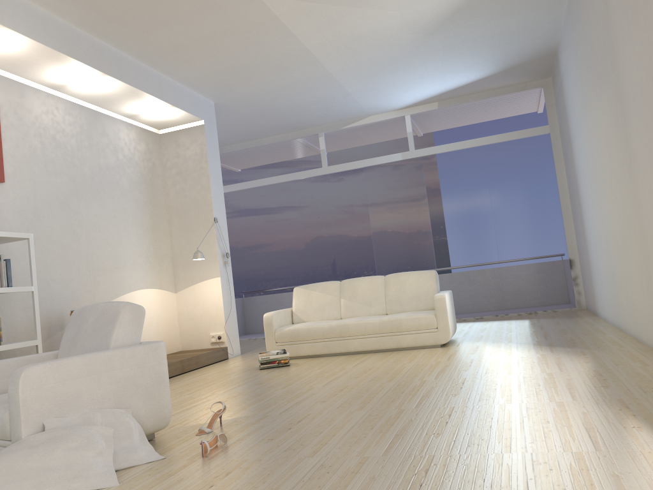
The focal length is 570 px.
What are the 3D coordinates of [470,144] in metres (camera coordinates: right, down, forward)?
(2.31, -1.62, 9.10)

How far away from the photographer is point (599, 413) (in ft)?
9.30

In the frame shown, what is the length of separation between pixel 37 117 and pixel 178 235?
2454 millimetres

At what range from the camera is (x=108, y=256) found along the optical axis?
6560 mm

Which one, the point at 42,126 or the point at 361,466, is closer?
the point at 361,466

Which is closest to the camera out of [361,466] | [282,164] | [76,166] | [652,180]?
[361,466]

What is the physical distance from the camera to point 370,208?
9607 mm

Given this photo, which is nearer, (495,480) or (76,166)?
(495,480)

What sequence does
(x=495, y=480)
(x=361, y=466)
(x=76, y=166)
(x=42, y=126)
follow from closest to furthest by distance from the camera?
(x=495, y=480)
(x=361, y=466)
(x=42, y=126)
(x=76, y=166)

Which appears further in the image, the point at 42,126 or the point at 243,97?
the point at 243,97

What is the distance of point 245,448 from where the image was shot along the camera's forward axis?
9.73ft

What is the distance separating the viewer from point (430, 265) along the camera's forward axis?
9262 mm

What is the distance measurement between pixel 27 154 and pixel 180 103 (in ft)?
6.97

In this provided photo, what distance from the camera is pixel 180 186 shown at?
7.77 metres

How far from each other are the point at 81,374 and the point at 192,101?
5.18 m

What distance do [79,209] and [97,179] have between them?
52cm

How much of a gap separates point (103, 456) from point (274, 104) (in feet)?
21.4

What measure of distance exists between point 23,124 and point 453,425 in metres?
5.03

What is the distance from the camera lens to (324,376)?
5.06m

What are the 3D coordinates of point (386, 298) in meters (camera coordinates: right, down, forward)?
(0.72, 0.65, 6.87)

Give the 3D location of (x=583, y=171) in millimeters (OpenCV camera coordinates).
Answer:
(3099, -882, 6829)

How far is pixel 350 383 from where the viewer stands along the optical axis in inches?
178

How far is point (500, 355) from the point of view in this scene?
5.04 meters
